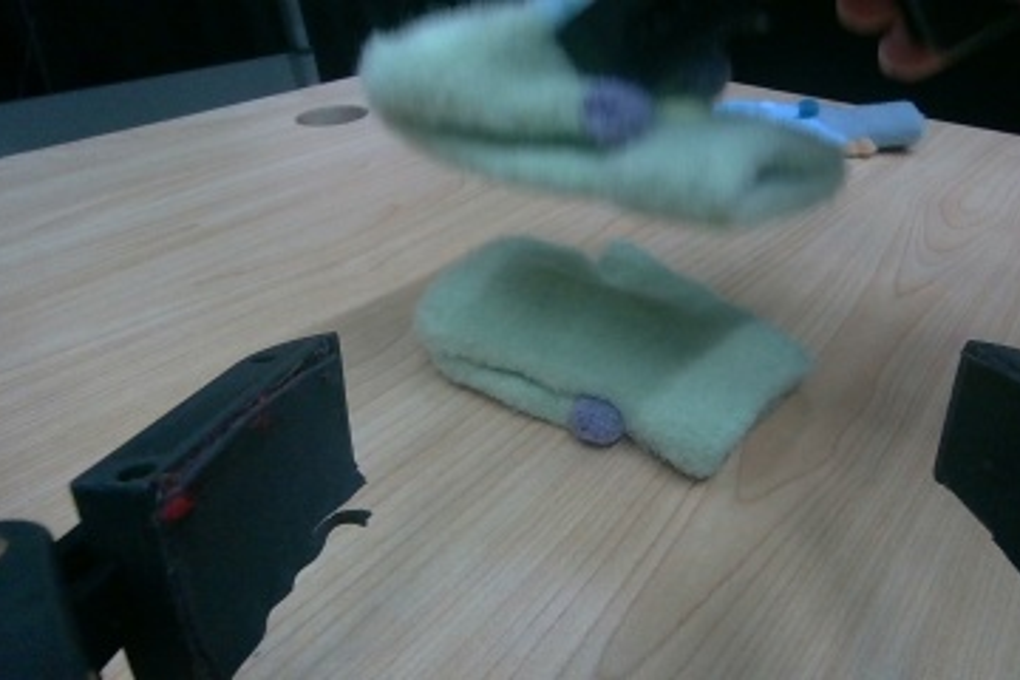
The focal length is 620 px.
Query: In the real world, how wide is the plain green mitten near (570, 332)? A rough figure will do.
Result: The plain green mitten near (570, 332): about 11 centimetres.
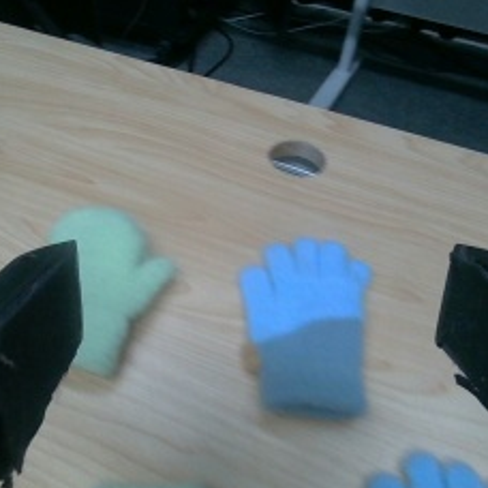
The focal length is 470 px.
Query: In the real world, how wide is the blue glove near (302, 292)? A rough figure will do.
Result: The blue glove near (302, 292): about 7 centimetres.
